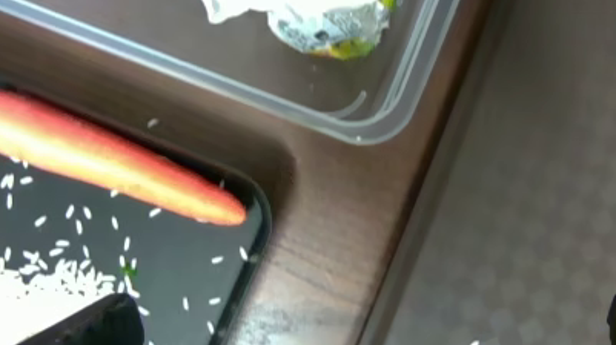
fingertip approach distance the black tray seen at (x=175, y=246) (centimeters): 13.6
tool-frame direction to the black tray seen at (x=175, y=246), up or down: down
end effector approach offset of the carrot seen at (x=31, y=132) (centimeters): 13.7
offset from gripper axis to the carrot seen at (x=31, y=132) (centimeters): left by 16.1; down by 2.5
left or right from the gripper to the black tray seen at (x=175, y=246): left
